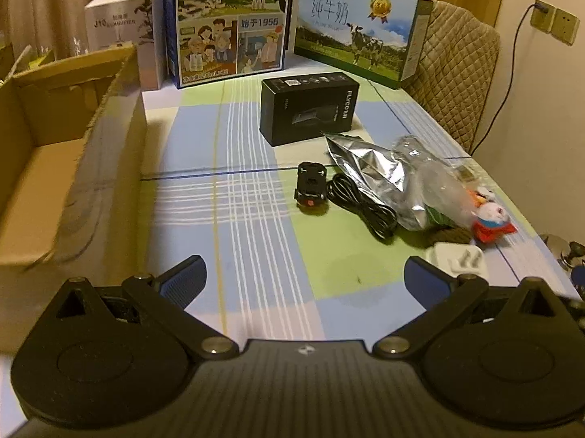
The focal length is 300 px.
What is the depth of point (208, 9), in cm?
43.4
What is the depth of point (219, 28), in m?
0.469
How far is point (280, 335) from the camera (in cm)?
21.1
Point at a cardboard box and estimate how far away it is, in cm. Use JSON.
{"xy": [51, 156], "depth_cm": 32.7}
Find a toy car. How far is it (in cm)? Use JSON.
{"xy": [311, 186], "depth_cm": 31.8}
